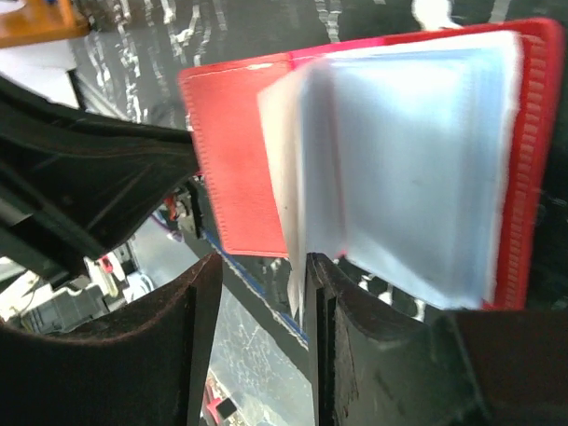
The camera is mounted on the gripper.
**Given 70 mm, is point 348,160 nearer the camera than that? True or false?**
false

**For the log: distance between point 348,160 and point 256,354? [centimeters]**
32.9 cm

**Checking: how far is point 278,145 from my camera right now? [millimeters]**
147 mm

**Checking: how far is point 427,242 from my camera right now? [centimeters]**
14.5 cm

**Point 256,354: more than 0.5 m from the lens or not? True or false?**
false

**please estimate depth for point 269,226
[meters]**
0.196 m

